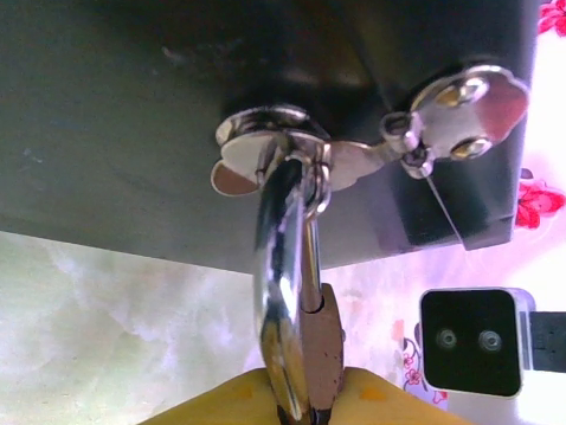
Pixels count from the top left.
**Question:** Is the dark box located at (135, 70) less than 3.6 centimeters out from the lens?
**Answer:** No

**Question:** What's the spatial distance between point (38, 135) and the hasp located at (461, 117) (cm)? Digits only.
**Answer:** 6.2

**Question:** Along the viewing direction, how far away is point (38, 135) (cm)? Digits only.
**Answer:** 7.0

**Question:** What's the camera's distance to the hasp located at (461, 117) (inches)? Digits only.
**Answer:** 2.5

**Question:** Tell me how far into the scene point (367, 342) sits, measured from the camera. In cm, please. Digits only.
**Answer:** 40.0

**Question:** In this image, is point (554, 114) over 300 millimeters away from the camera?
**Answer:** Yes

